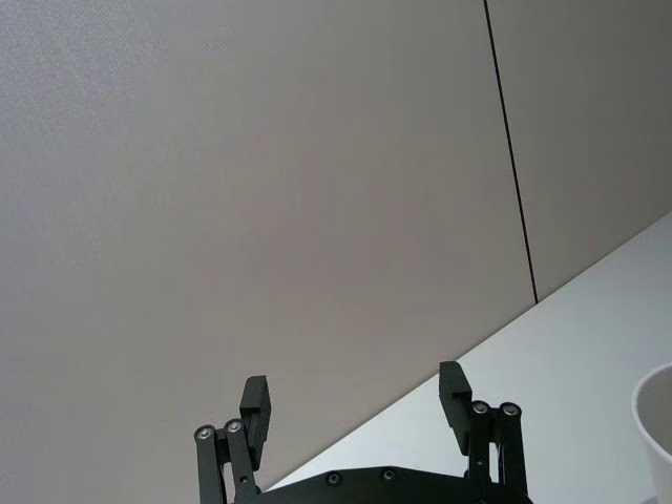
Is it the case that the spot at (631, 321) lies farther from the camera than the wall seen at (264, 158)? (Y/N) Y
